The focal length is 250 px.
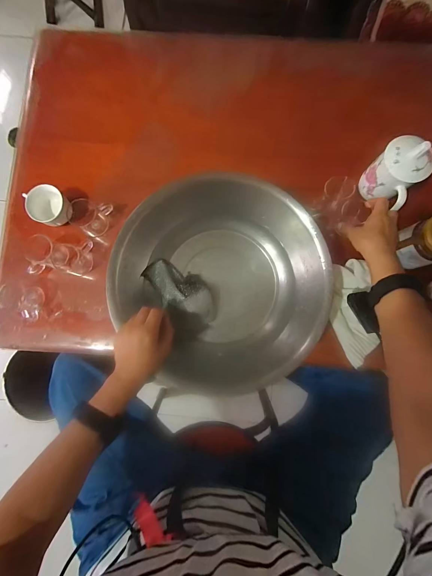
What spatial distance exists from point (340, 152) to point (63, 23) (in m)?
1.498

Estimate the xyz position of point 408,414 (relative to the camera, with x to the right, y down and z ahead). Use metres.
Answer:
(0.209, 0.136, 0.268)

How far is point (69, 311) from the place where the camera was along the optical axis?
51.4cm

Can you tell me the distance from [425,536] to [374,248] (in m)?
0.338

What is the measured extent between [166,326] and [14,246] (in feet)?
1.294

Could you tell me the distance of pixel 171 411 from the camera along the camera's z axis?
32.60 inches

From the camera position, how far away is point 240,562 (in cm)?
24.6

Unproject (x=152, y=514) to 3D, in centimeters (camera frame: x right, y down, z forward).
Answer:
(-9.0, 31.8, 34.9)

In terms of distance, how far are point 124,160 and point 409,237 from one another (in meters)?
0.621

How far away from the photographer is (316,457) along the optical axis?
0.504m

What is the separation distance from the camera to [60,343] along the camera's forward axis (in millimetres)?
508

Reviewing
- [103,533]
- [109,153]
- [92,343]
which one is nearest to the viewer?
[103,533]

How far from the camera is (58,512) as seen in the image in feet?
0.944

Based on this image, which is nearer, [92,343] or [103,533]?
[103,533]

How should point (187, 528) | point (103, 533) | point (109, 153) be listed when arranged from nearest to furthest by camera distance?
point (187, 528), point (103, 533), point (109, 153)

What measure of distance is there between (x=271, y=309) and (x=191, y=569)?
38.3 cm

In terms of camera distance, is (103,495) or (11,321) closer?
(103,495)

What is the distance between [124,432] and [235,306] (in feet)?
1.017

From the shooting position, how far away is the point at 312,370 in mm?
592

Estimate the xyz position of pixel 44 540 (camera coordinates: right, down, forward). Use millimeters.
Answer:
(-189, 279, 273)

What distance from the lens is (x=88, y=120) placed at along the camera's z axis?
0.570 metres

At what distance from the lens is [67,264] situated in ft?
1.713

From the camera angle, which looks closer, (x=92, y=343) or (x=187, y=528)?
(x=187, y=528)
